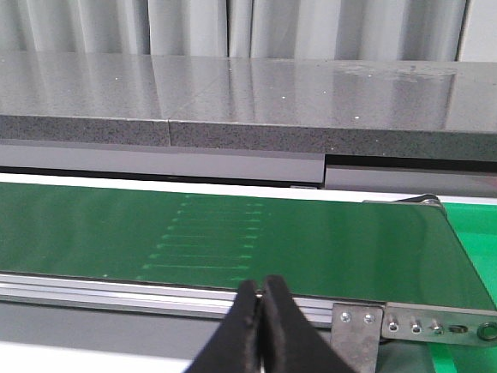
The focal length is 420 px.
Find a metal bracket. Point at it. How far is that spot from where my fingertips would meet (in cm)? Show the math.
Where the fingertips would meet: at (267, 311), depth ≈ 11.7 cm
Metal bracket: at (356, 321), depth ≈ 29.6 cm
Ahead = object depth - fingertip depth = 29.6 - 11.7 = 17.9 cm
Right of the fingertips ≈ 6.6 cm
Down from the fingertips ≈ 5.6 cm
Straight-line distance = √(ahead² + right² + down²) = √(17.9² + 6.6² + 5.6²) = 19.9 cm
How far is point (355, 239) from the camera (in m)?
0.365
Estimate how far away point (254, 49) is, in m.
1.107
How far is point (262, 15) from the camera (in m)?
1.070
